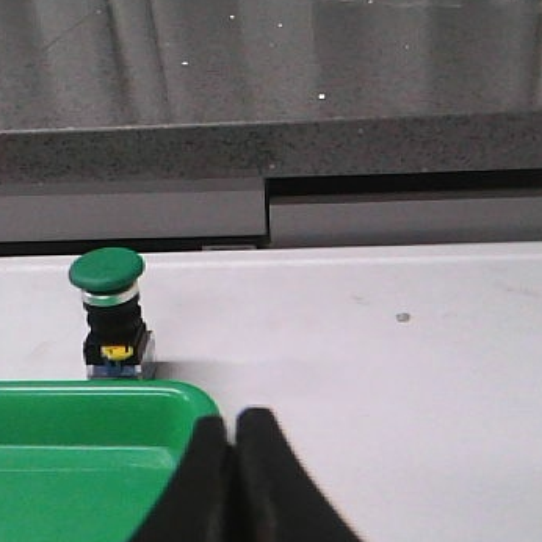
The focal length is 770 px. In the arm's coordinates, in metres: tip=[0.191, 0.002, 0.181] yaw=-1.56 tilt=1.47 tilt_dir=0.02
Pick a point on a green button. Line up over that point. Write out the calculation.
Green button: at (108, 270)
Going straight down, the gripper lands: below the picture
Offset right in the picture ≈ -0.070 m
Offset up in the picture ≈ 0.252 m
Picture right, in the arm's axes = (cos(yaw), sin(yaw)) = (cos(-1.56), sin(-1.56)) = (0.011, -1.000)
Picture up, in the arm's axes = (-sin(yaw), cos(yaw)) = (1.000, 0.011)
Move = offset right · picture right + offset up · picture up = -0.070 · (0.011, -1.000) + 0.252 · (1.000, 0.011) = (0.251, 0.073) m
New position = tip + move = (0.191, 0.002) + (0.251, 0.073) = (0.442, 0.075) m
Distance to move = √(0.251² + 0.073²) = 0.261 m
Lined up to begin with (within 0.02 m)? 0.261 ≥ 0.02, so no
